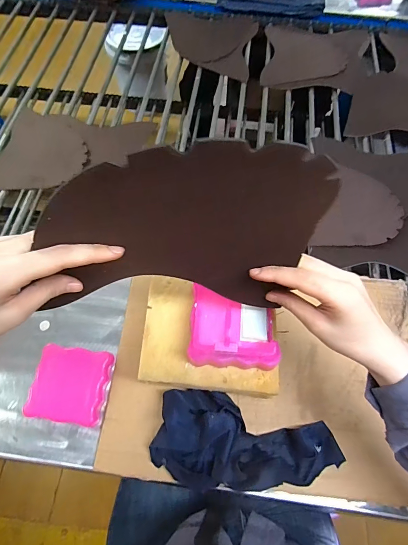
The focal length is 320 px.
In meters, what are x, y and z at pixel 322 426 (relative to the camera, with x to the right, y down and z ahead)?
(0.164, 0.213, 0.448)

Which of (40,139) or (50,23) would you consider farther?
(50,23)

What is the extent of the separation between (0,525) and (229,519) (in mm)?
954

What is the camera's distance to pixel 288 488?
0.426m

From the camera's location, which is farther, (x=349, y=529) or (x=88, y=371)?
(x=349, y=529)

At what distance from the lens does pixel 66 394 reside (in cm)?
47.5

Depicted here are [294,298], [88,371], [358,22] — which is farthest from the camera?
[358,22]

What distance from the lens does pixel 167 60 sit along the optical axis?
821 mm

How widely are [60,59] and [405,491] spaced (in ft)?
3.743

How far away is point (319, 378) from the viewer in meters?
0.483

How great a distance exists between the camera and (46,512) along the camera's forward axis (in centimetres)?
100.4

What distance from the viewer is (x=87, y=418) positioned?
0.457m

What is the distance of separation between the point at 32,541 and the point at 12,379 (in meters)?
0.833

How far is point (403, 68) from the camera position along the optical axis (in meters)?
0.814

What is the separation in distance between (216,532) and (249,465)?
96 millimetres

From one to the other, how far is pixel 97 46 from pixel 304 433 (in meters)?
1.022

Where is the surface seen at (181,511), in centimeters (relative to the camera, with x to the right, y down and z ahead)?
(-3.5, 37.4, 50.4)

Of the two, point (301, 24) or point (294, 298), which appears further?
point (301, 24)

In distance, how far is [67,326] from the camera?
0.535 m

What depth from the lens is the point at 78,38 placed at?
2.879ft

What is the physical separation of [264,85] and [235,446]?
2.586ft

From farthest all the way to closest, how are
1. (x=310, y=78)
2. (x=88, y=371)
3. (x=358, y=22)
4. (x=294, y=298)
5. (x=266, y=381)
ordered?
1. (x=358, y=22)
2. (x=310, y=78)
3. (x=88, y=371)
4. (x=266, y=381)
5. (x=294, y=298)

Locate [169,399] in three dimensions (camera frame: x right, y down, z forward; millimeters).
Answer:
(-48, 176, 448)
